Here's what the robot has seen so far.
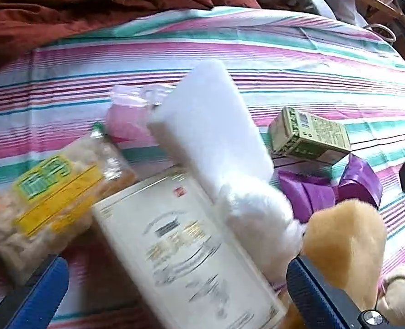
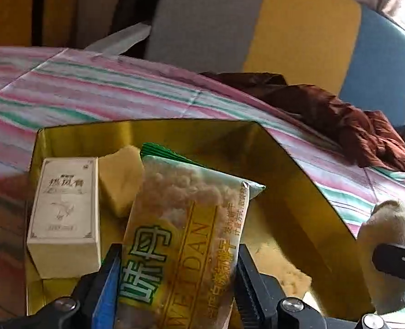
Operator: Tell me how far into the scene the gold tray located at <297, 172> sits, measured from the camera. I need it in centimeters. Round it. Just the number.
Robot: 31
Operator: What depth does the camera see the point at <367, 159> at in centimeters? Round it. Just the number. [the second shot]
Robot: 44
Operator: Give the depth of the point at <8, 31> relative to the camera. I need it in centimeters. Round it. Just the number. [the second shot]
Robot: 77
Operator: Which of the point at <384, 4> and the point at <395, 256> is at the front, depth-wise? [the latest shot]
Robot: point at <395, 256>
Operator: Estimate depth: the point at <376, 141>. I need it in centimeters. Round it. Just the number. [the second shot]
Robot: 48
